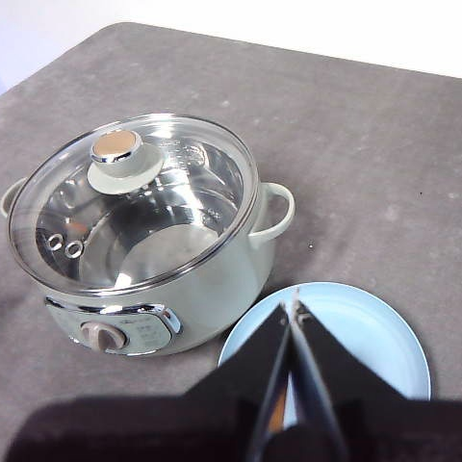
Looking at the lid, how wide is it? 238mm
Please tell me whether the knob at (x=103, y=337) or the lid is farther from the camera. The lid
